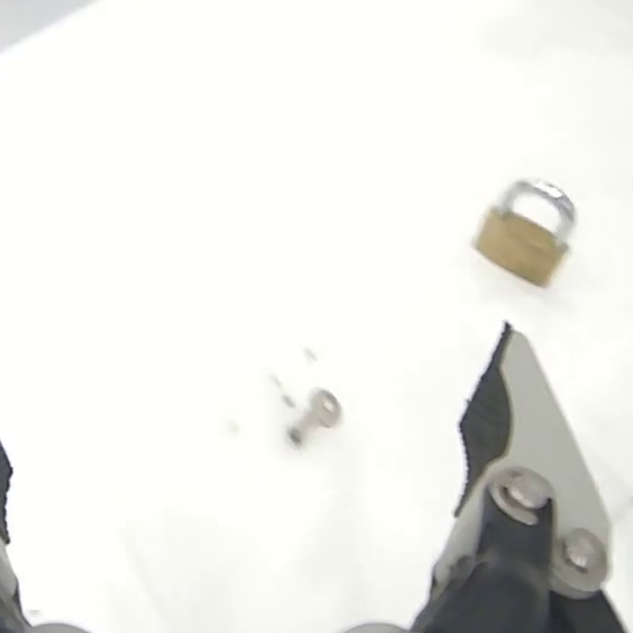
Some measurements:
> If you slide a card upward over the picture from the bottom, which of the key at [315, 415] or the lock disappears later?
the lock
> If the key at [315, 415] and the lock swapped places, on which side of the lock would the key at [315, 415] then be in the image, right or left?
right
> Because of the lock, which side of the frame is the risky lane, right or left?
right
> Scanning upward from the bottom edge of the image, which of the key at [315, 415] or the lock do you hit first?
the key
